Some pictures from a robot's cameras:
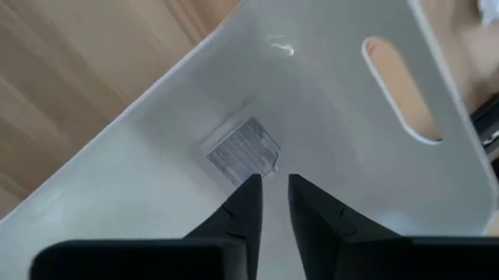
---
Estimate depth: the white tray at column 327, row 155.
Somewhere near 174 millimetres.
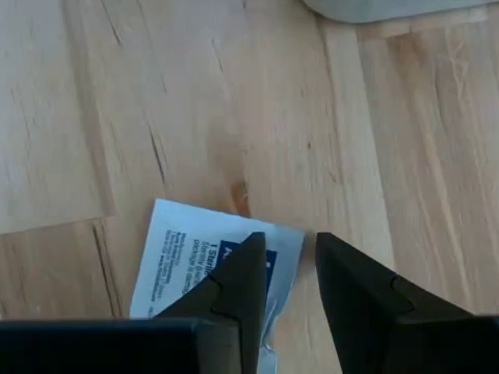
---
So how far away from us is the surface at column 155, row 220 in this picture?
104 millimetres, roughly.
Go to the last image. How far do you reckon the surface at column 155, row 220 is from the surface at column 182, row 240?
The distance is about 10 millimetres.
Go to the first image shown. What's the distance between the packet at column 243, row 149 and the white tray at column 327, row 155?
~60 millimetres
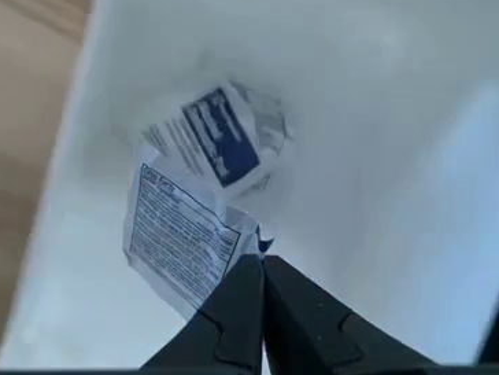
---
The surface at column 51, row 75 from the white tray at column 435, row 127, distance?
Close to 173 millimetres.
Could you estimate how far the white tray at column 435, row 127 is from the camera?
That's 218 millimetres.
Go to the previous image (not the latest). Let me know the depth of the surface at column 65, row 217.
Looks like 108 millimetres.
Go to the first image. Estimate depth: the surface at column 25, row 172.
Approximately 143 millimetres.
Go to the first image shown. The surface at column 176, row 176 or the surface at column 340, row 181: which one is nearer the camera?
The surface at column 176, row 176 sits closer.
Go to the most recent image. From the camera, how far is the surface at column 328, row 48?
That's 197 millimetres.
